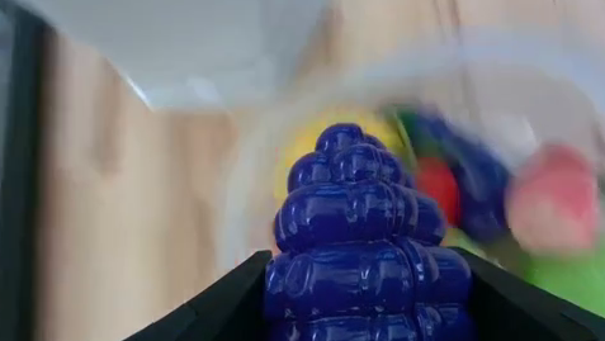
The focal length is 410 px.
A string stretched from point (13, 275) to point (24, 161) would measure 7 cm.
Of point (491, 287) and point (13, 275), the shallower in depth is point (491, 287).
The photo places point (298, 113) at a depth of 23 cm.
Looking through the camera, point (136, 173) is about 24 cm away.
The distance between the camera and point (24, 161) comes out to 24 cm.
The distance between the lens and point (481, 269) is 9 cm.
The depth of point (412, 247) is 7 cm.
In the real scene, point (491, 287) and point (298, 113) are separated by 16 cm, point to point.
